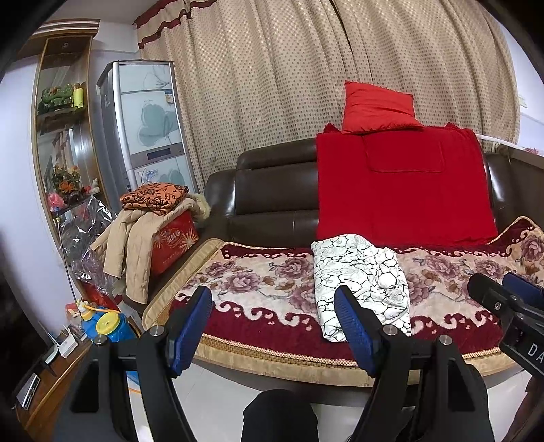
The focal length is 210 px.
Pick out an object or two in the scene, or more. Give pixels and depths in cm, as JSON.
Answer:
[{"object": "floral sofa cover", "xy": [265, 279], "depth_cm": 71.2}, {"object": "red blanket", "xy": [401, 184], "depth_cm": 74.7}, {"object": "beige coat", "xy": [136, 245], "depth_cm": 65.0}, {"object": "fridge", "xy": [150, 122], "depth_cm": 103.2}]

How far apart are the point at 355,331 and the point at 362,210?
32.71 inches

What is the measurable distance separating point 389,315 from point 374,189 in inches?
24.17

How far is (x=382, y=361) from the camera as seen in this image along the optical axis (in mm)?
62

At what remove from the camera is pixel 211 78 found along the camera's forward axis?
1079 millimetres

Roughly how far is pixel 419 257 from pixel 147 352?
29.60 inches

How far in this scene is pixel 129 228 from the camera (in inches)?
26.92

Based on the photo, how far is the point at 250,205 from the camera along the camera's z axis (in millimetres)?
1105

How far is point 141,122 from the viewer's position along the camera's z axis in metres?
0.973

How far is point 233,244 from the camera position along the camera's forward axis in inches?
39.73

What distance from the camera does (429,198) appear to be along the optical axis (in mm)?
682

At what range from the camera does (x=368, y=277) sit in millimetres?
474

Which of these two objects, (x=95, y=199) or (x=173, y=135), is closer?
(x=95, y=199)

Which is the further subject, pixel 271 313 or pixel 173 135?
pixel 173 135

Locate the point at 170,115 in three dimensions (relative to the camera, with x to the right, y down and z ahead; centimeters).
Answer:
(-70.1, -82.3, 115.1)

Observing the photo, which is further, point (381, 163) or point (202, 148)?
point (202, 148)

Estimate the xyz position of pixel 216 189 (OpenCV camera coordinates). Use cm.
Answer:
(-34.9, -28.1, 127.8)

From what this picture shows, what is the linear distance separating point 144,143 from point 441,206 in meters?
1.610
